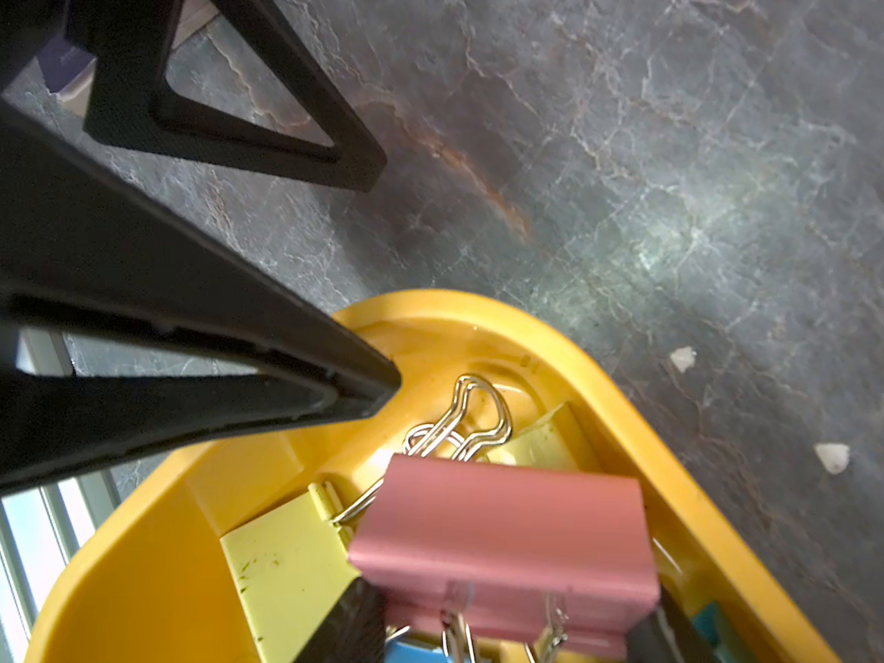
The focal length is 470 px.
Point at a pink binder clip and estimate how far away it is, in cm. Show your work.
Position in the image: (501, 527)
Endpoints: (358, 527), (657, 575)
Apparent size = √((657 − 358)² + (575 − 527)²) = 303 px
True size ≈ 5.2 cm
Distance from the camera = focal length × true size / apparent size = 470 × 5.2 / 303 = 8.1 cm
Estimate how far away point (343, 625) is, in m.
0.078
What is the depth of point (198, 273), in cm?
6.4
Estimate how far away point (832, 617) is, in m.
0.133
